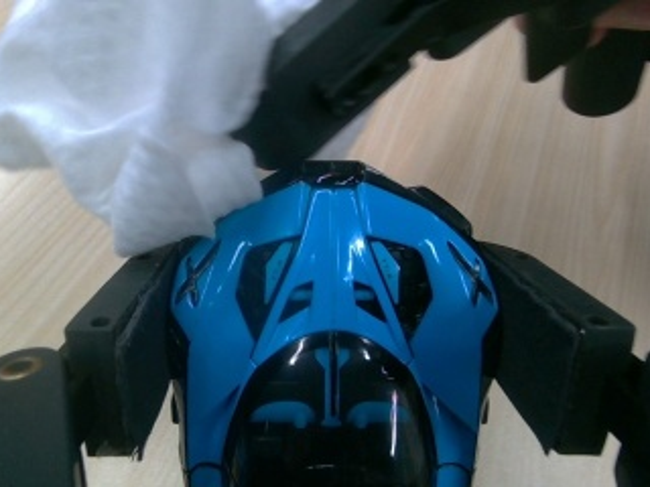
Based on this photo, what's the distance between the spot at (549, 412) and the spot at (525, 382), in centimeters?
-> 0.7 cm
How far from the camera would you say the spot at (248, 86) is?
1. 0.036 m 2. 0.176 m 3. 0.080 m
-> 3. 0.080 m
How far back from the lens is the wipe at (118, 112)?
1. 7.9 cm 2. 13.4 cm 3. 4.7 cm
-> 1. 7.9 cm
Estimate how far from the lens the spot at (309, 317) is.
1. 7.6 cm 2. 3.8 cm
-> 1. 7.6 cm
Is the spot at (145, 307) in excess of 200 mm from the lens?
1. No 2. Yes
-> 1. No
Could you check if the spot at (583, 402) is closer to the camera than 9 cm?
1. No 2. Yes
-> 2. Yes
